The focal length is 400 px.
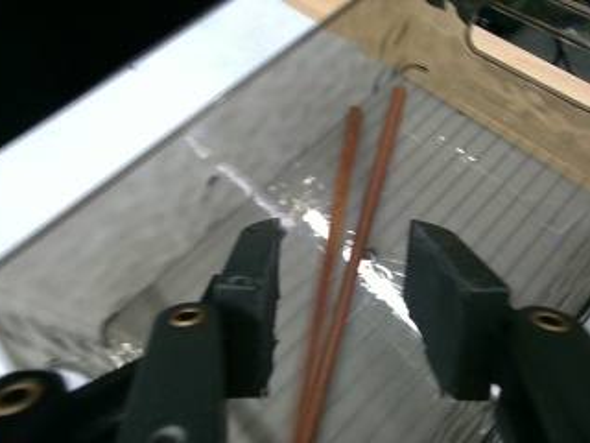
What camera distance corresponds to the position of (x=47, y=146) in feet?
0.895

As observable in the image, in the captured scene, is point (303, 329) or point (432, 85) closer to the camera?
point (303, 329)

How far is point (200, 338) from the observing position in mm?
63

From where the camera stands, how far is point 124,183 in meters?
0.165

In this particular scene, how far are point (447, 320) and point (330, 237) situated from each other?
0.461ft

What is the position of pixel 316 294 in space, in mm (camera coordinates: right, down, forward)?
(11, 37, 203)

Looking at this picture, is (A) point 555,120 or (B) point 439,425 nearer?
(B) point 439,425

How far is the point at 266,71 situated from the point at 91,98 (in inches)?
6.78

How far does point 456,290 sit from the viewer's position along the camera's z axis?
7.2 centimetres

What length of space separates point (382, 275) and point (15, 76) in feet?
0.973

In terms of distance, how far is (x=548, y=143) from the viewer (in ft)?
0.730

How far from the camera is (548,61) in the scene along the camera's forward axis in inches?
7.88

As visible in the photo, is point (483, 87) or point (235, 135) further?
point (483, 87)

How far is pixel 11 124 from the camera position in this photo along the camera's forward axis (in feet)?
0.977

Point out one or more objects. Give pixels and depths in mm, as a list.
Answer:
- bin (502, 185): 218 mm
- brown chopsticks (371, 211): 218 mm

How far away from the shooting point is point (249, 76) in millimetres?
179

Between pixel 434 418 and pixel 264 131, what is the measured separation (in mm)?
156

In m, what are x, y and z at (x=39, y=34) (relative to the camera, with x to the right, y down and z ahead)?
(-0.189, -0.138, 0.298)
